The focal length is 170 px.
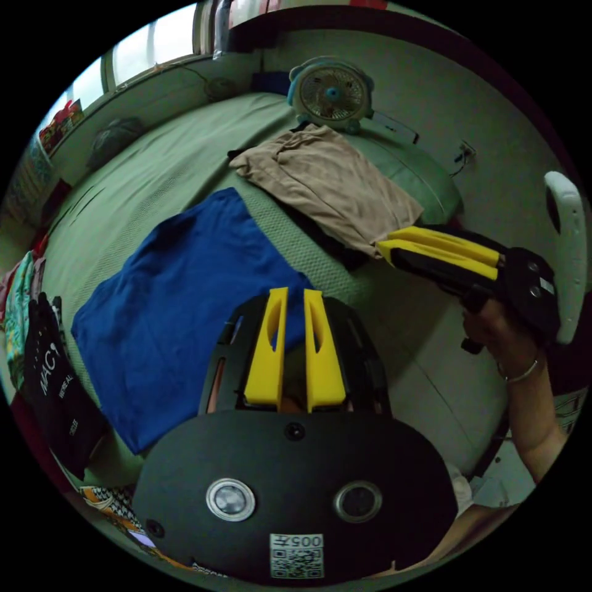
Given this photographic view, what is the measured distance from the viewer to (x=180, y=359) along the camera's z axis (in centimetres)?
30.2

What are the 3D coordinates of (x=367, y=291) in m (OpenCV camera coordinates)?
(0.169, -0.024, 0.406)

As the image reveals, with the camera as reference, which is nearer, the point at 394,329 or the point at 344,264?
the point at 344,264

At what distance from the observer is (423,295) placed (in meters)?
1.20

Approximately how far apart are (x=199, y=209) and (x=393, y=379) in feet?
4.55

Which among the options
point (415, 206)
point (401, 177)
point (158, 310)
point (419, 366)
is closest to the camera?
point (158, 310)

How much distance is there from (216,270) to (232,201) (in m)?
0.20

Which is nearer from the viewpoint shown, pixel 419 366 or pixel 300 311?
pixel 300 311

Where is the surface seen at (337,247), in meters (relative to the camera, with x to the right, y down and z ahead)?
(0.090, -0.127, 0.388)

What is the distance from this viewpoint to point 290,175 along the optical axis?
1.283 ft

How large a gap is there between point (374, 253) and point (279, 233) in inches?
8.93

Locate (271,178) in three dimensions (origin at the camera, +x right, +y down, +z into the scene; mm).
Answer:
(-73, -327, 391)

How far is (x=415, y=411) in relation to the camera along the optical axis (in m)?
0.98

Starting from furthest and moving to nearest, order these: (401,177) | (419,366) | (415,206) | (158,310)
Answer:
(419,366) > (401,177) > (415,206) > (158,310)

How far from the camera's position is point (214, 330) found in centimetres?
32.5

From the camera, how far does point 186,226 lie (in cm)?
36.6

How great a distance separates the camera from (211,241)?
14.66 inches

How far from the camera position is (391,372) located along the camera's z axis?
3.448 ft

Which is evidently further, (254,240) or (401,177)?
(401,177)

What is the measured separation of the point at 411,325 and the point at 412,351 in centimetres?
19.4

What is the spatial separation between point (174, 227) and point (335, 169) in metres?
0.47

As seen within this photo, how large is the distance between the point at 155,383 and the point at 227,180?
58.2 cm

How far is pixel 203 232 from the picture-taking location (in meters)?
0.37
